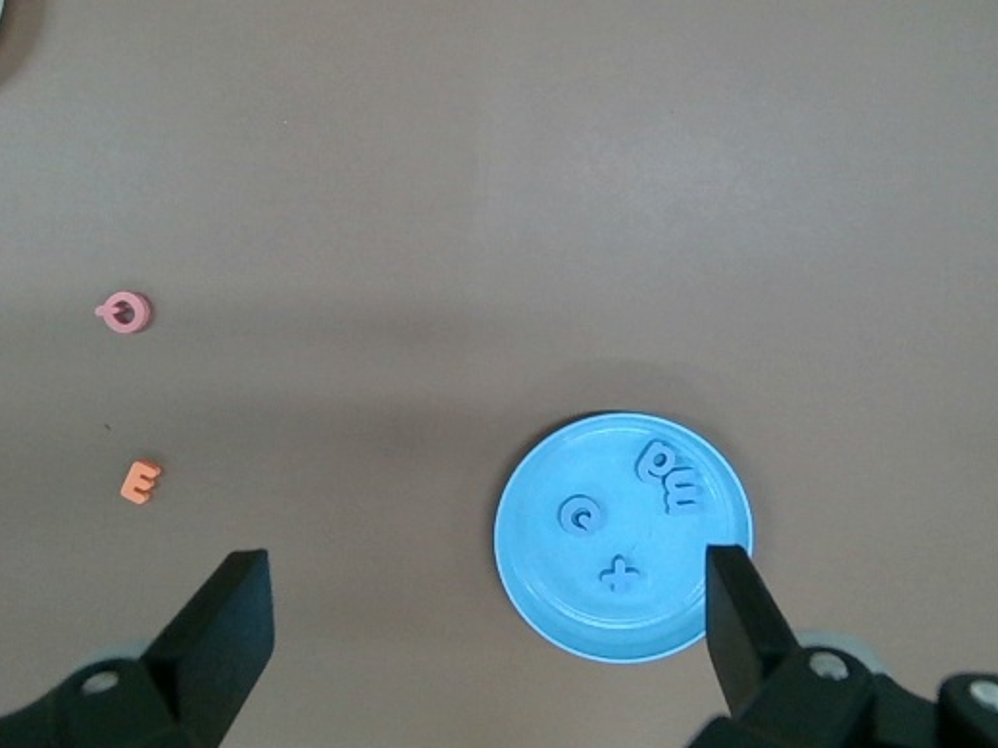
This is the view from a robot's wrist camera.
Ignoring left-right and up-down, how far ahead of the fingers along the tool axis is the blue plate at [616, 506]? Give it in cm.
about 40.6 cm
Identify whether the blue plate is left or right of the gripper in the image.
right
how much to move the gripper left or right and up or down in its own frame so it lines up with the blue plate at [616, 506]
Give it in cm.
7.7 cm right; 15.9 cm down
